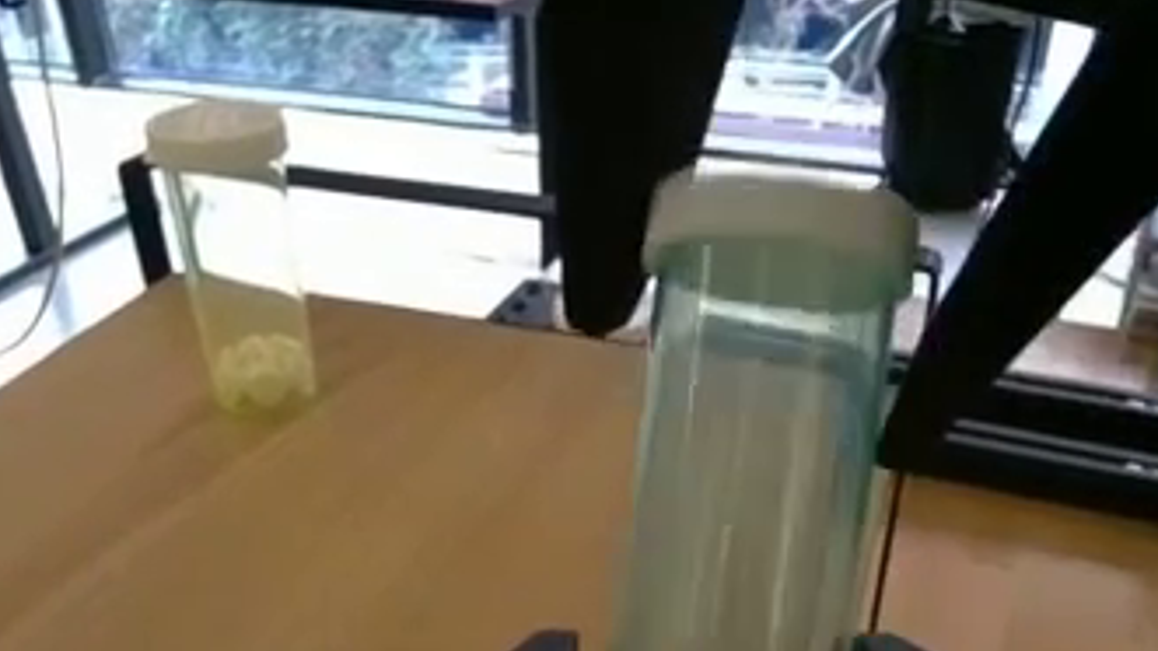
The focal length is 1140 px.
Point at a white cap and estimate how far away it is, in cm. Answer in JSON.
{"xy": [222, 138], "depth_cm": 21.7}
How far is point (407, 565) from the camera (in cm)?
20.8
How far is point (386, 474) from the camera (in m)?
0.232
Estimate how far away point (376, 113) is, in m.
3.025
